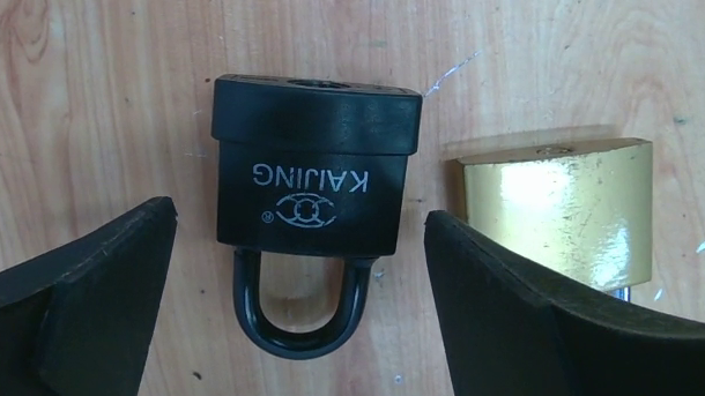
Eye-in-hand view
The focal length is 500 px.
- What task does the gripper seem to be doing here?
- Grasping a black padlock
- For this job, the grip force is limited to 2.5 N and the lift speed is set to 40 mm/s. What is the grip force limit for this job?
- 2.5 N
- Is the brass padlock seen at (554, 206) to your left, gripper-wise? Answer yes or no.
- no
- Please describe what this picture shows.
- Two dark gripper fingers are on either side of a black padlock marked KAIJING, with a brass padlock to the right, on a surface with a wood-grain look.
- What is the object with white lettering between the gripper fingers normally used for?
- It is used to keep things such as gates, lockers or chains locked shut.
